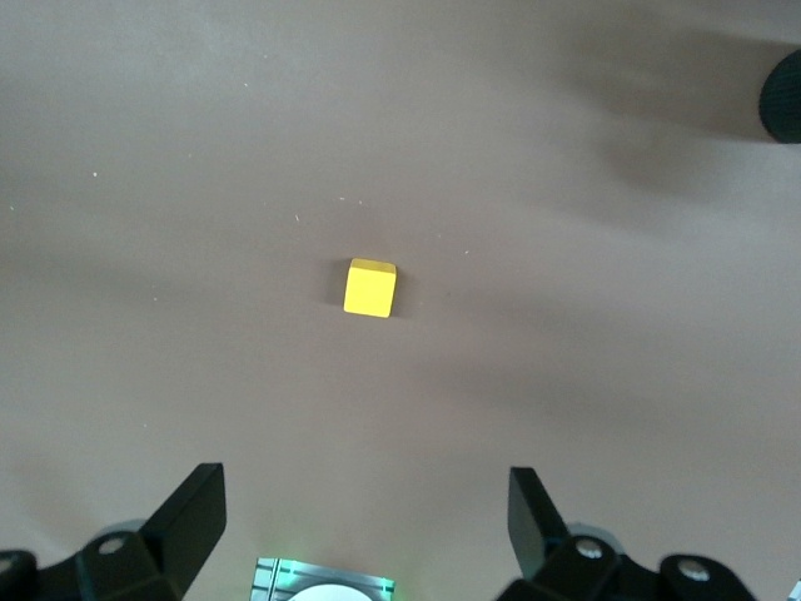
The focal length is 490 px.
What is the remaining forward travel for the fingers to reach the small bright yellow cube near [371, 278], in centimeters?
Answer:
35.2
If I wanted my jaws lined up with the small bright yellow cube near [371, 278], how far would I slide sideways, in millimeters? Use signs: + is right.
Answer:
-20
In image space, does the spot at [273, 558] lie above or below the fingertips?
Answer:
below
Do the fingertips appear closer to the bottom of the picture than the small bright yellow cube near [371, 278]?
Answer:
yes
